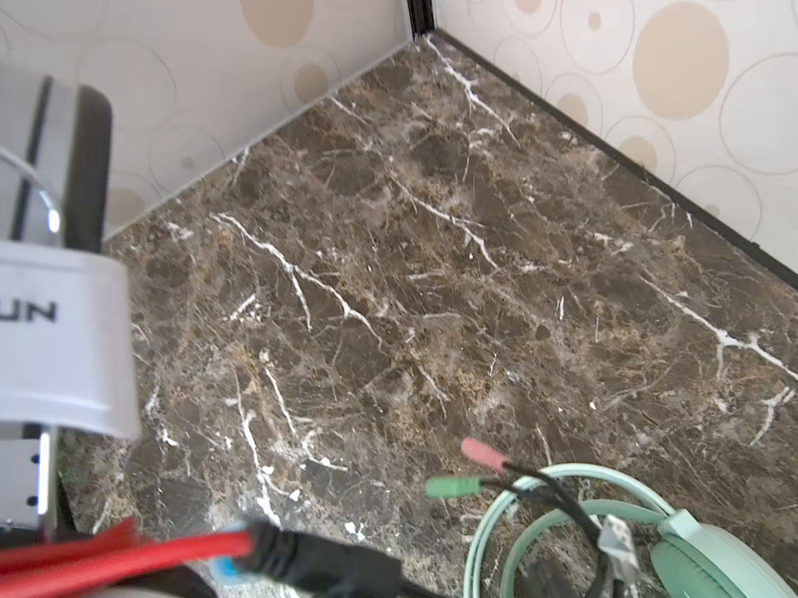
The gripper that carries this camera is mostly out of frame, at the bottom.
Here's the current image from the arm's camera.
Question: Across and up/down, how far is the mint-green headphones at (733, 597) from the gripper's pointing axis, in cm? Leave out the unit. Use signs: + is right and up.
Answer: [+17.7, -15.0]

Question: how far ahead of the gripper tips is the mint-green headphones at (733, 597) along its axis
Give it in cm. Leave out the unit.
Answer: 9.5

